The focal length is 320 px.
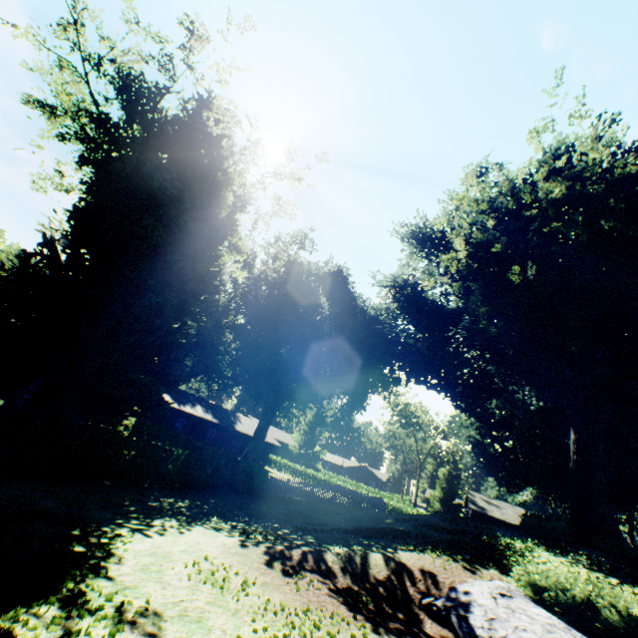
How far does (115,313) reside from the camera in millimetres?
15953

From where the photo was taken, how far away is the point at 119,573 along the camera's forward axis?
18.0 ft

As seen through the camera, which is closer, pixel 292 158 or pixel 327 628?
pixel 327 628

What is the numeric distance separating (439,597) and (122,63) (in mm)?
23629

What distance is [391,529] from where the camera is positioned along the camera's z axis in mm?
14188

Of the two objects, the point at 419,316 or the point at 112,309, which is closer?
the point at 112,309

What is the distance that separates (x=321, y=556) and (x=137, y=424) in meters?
23.9

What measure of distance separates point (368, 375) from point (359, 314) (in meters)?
9.48

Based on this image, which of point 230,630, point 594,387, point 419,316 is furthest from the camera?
point 419,316

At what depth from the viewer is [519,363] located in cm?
2298

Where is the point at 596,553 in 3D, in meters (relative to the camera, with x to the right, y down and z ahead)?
(11.94, 10.10, 13.72)

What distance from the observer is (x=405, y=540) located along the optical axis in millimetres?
12391

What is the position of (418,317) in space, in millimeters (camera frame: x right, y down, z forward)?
(9624, -145, 30953)

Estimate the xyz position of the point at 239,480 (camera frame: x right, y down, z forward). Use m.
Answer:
(-5.13, 10.49, 20.66)

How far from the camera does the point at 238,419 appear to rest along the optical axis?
1847 inches

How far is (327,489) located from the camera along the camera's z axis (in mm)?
26766

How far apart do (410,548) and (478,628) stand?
3.97 meters

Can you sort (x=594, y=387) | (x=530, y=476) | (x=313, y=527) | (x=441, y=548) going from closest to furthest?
(x=441, y=548) → (x=313, y=527) → (x=594, y=387) → (x=530, y=476)

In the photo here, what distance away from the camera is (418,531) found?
47.8ft

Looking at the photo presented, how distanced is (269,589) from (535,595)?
7.30 metres

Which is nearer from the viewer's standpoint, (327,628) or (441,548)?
(327,628)

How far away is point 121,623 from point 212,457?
49.5ft

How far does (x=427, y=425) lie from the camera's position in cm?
5666
